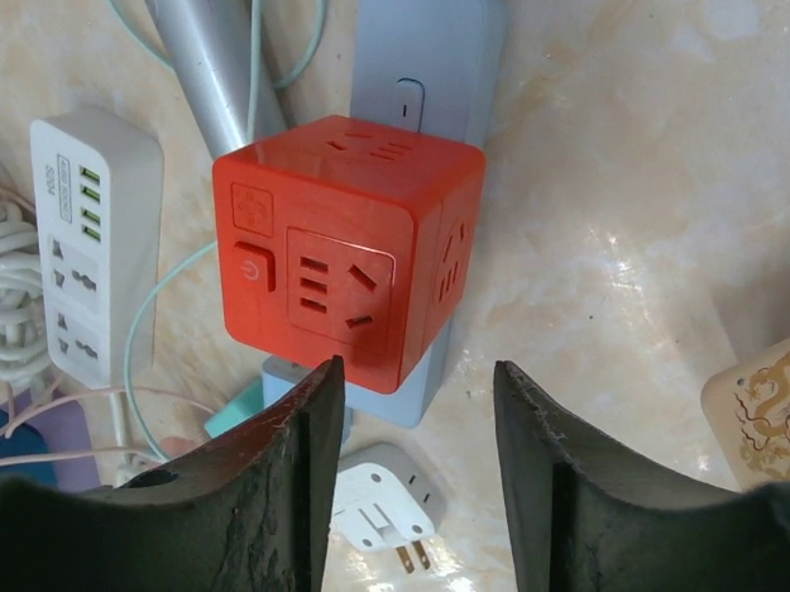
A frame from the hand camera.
Q: Work out whether the white power strip at (96, 158) or the white plug at (387, 496) is the more distant one.
A: white plug
Q: Actual length of the white power strip at (96, 158), please. [inches] Roughly is fine. Just the number.
A: 6
Q: check: width of the white power strip at (96, 158) < 1 inch? True or false?
A: false
